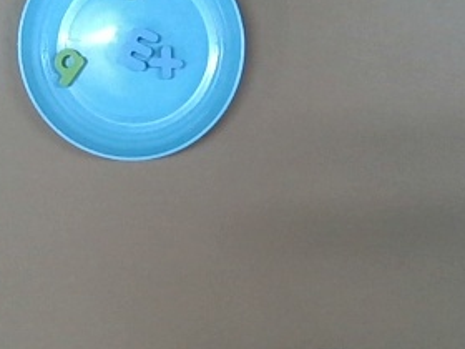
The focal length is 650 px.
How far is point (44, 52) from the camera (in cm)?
57.8
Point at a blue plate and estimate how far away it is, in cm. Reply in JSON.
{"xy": [130, 37], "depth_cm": 58.1}
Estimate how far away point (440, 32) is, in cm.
58.1
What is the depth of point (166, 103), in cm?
58.6
